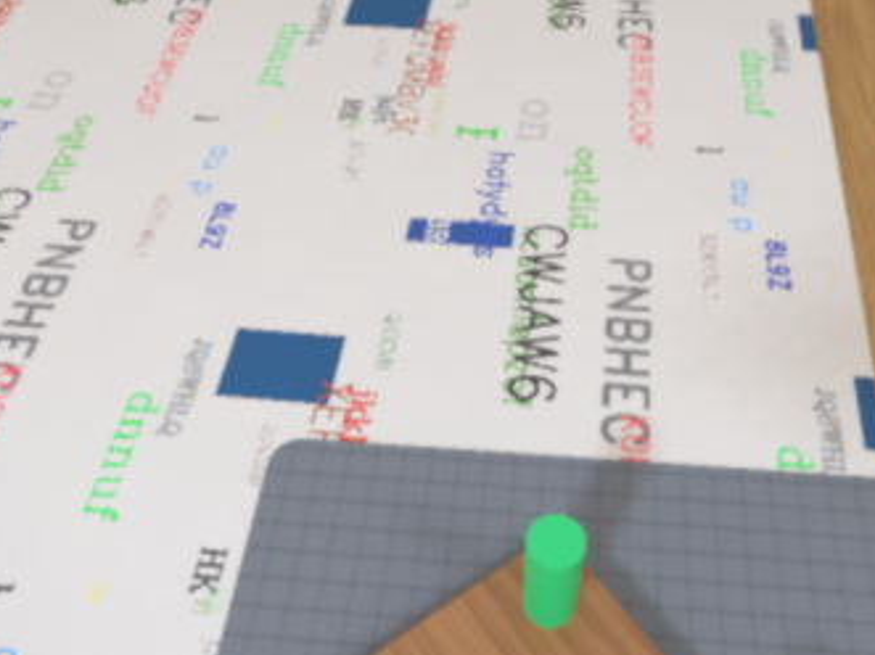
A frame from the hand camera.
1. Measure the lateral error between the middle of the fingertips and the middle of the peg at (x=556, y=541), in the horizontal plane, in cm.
12.1
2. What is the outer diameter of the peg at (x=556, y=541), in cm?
2.2
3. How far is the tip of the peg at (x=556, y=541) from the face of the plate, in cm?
5.8
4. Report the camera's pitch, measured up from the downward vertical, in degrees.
39
